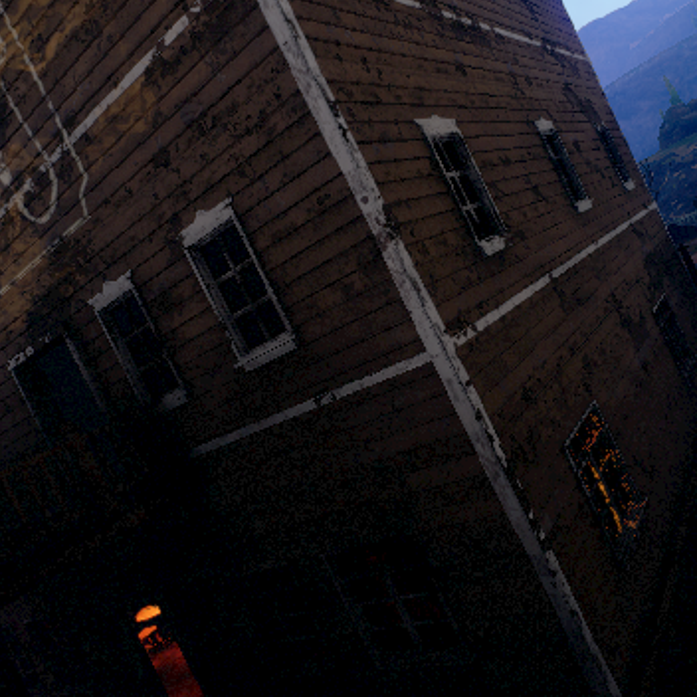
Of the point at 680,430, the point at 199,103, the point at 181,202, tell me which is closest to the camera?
the point at 199,103

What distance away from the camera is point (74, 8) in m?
7.27

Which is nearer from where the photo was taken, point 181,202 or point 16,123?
point 181,202

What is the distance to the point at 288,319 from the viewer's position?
6.80 metres

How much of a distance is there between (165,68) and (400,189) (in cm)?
279

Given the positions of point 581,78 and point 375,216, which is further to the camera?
point 581,78

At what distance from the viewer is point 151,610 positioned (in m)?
15.3

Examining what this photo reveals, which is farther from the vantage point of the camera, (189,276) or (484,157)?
(484,157)

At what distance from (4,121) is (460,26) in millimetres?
6244

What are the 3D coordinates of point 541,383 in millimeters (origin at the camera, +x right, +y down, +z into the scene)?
(2246, 399, 7106)

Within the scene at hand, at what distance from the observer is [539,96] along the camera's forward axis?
1076cm

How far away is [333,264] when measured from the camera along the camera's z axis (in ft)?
20.6

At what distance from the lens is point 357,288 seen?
6193mm

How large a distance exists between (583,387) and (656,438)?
2403 mm

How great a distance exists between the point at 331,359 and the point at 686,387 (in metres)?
8.25

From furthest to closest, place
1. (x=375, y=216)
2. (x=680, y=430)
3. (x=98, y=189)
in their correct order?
(x=680, y=430), (x=98, y=189), (x=375, y=216)

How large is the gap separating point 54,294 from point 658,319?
10.5 metres

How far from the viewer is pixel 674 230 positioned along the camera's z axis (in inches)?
1121

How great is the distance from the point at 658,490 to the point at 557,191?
4.82m

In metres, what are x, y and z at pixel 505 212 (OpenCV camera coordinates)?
(2.07, -1.77, 7.98)

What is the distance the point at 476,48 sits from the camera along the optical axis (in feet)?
30.2

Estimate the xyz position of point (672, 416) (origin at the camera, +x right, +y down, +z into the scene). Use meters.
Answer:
(5.56, 1.18, 10.26)

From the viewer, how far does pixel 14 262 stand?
943cm
